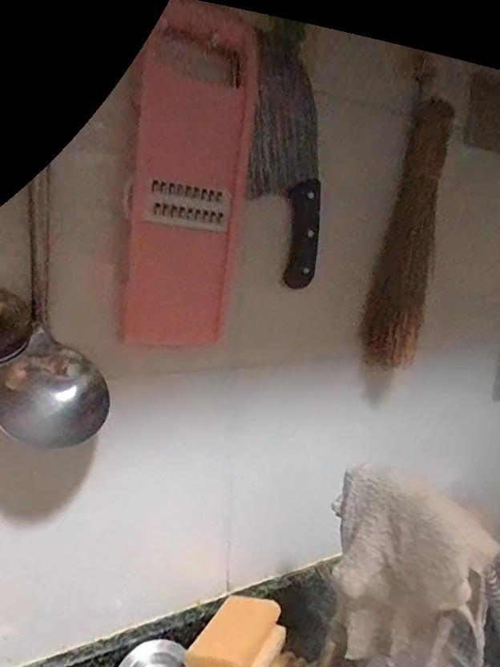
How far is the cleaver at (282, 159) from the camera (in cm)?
47.8
